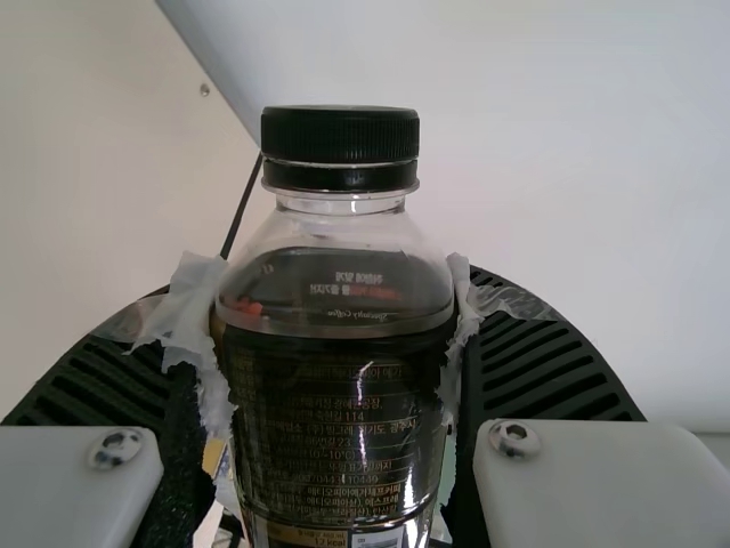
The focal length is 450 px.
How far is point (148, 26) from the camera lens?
1.544ft

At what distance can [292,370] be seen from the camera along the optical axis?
0.292 feet

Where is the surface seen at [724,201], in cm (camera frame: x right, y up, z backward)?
(45.0, 8.1, -55.1)

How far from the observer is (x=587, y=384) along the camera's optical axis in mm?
83

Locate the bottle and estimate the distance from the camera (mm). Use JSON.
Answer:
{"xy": [342, 433], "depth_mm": 92}

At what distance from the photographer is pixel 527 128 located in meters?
0.537

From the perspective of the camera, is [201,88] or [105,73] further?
[201,88]

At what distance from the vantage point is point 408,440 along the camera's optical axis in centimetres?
9.7

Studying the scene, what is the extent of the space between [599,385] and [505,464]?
0.101 ft

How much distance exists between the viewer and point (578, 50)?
42.7 centimetres

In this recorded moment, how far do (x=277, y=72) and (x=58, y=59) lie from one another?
0.819ft

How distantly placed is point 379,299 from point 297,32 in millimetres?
497

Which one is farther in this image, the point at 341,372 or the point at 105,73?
the point at 105,73

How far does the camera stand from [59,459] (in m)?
0.065

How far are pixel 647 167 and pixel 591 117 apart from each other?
108 mm

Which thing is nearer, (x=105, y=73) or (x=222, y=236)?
(x=105, y=73)

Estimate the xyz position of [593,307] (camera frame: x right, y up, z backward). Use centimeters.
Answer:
(45.9, -8.2, -88.7)

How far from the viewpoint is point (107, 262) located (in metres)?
0.489
